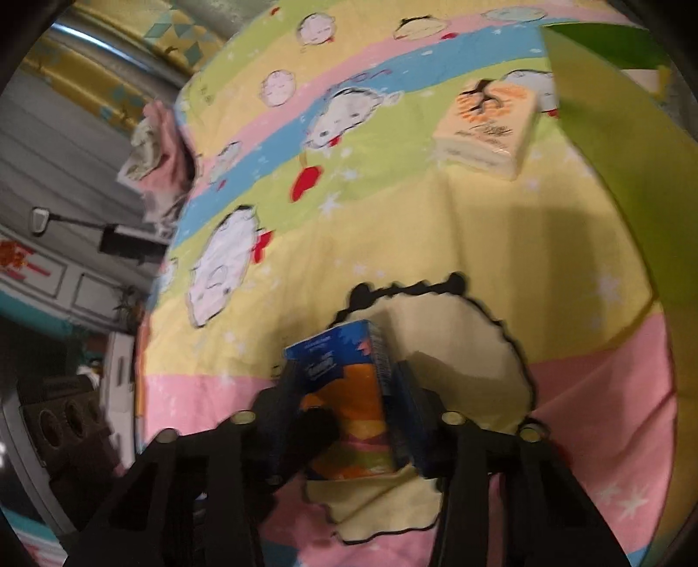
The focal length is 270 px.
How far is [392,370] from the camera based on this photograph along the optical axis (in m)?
0.124

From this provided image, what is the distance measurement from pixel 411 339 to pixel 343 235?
0.088 m

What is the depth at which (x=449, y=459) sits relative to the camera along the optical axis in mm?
64

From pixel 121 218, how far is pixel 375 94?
165.4 centimetres

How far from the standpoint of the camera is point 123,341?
151.8cm

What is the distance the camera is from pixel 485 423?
0.094 m

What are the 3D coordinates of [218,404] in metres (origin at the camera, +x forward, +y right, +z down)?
(0.208, -0.115, 0.095)

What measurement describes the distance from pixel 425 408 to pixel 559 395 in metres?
0.059

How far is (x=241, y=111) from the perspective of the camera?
0.426 metres

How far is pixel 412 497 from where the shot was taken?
95mm

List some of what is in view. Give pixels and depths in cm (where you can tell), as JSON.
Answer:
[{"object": "green box", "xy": [610, 130]}, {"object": "blue Tempo tissue pack", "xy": [344, 384], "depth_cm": 11.4}, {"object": "orange-and-cream tissue pack", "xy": [489, 130], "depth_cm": 10.9}]

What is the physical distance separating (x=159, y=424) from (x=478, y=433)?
1.309ft

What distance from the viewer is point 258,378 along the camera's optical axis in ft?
0.617

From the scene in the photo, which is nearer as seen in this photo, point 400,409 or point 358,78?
point 400,409

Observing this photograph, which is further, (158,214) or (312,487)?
(158,214)

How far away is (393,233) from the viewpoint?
0.157 m

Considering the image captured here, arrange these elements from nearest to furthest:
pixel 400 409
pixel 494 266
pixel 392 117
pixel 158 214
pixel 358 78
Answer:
pixel 400 409 < pixel 494 266 < pixel 392 117 < pixel 358 78 < pixel 158 214

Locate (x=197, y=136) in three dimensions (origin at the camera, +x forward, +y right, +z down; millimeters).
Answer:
(475, -349, -379)
